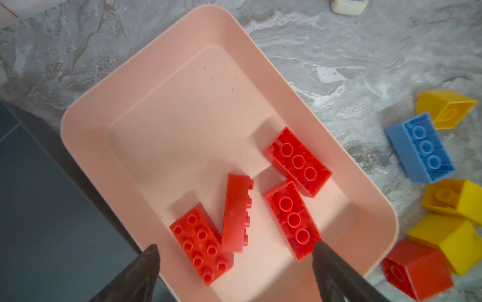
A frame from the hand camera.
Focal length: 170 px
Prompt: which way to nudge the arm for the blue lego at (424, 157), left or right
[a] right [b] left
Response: [a] right

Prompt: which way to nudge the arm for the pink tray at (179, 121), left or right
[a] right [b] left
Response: [b] left

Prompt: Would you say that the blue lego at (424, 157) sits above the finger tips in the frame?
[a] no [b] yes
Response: [b] yes

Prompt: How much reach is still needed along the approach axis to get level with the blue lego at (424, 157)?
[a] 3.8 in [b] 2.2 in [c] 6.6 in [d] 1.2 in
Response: [a] 3.8 in

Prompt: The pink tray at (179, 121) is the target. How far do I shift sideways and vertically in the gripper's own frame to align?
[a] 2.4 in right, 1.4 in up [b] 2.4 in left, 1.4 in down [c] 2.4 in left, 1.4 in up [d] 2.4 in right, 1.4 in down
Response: [c] 2.4 in left, 1.4 in up

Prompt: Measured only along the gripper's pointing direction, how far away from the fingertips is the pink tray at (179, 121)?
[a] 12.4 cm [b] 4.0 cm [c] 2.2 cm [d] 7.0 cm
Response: [a] 12.4 cm

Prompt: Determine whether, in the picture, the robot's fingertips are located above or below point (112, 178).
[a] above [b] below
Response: [b] below

